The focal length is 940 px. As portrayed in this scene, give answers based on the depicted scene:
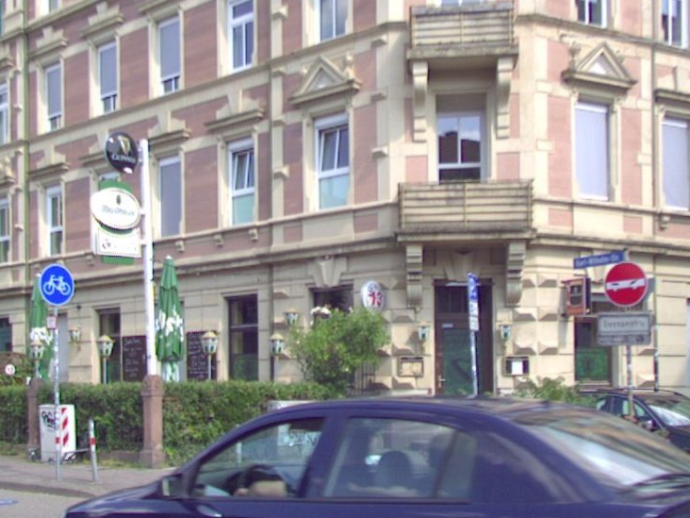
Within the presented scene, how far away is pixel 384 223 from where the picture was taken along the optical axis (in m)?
20.1

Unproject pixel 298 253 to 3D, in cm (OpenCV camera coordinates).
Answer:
(-106, -11, 2123)

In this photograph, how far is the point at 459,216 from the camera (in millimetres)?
18856

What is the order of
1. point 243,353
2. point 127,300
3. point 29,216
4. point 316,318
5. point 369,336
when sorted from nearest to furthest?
point 369,336 → point 316,318 → point 243,353 → point 127,300 → point 29,216

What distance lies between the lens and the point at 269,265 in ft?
72.9

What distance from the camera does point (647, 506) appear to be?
474cm

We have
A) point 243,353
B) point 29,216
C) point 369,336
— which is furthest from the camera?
point 29,216

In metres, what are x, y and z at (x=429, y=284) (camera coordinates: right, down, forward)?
(1.73, 0.53, 19.77)

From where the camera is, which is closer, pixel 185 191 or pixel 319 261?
pixel 319 261

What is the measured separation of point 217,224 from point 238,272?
143cm

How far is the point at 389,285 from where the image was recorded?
1987 cm

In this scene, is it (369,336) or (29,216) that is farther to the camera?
(29,216)

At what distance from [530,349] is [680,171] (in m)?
6.23

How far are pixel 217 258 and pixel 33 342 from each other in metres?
5.23

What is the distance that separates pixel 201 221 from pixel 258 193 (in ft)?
6.72

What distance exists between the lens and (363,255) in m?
20.4

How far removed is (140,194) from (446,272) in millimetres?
6674

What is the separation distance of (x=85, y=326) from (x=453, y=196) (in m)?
12.6

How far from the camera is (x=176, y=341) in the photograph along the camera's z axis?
67.6ft

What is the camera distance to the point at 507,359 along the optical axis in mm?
19570

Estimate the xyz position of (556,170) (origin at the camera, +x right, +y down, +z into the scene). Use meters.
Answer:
(4.36, -1.74, 20.28)

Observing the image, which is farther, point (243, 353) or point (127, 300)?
point (127, 300)

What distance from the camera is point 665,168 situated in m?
22.3
